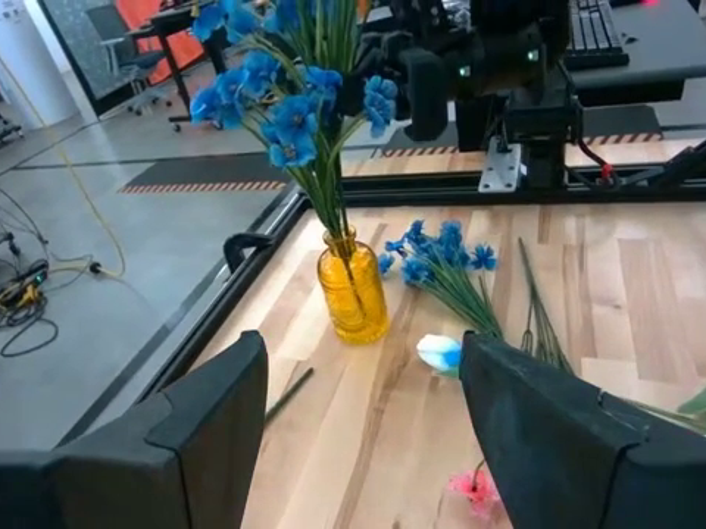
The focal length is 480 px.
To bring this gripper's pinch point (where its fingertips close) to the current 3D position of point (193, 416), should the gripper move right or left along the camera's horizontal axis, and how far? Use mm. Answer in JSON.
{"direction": "left", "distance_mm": 26}

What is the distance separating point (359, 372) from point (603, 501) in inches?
17.26

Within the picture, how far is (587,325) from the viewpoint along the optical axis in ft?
1.585

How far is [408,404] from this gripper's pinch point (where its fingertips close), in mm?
360

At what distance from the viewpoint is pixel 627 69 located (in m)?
0.838

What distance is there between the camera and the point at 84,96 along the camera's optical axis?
16.515 ft

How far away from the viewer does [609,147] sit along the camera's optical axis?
749 mm

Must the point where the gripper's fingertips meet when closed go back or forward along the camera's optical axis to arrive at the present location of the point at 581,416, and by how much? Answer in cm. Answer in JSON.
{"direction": "back", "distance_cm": 4.2}

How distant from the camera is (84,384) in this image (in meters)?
1.851

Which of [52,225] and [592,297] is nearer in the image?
[592,297]

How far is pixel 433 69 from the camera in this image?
339 mm

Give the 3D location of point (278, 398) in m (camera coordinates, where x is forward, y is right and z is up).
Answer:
(0.484, -0.077, -0.138)

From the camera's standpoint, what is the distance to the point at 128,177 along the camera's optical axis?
365.9cm

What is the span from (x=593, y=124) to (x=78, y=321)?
227.9 centimetres

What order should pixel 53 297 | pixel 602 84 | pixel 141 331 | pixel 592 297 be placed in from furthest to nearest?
pixel 53 297, pixel 141 331, pixel 602 84, pixel 592 297

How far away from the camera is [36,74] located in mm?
4877

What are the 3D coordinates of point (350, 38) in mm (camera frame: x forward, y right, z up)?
(379, -2, 179)

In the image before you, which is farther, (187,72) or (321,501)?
(187,72)

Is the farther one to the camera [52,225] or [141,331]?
[52,225]

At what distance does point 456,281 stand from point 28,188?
178.96 inches

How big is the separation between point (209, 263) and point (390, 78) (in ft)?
7.074

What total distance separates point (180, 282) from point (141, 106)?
3.806 meters

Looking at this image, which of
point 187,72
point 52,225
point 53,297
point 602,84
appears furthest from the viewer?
point 187,72

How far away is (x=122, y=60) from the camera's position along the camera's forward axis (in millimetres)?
4910

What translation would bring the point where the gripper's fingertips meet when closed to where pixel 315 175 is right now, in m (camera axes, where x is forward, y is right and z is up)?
(0.313, -0.037, 0.099)

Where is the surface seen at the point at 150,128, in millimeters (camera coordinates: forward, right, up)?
(4646, -2029, 1362)

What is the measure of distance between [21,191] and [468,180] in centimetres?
442.3
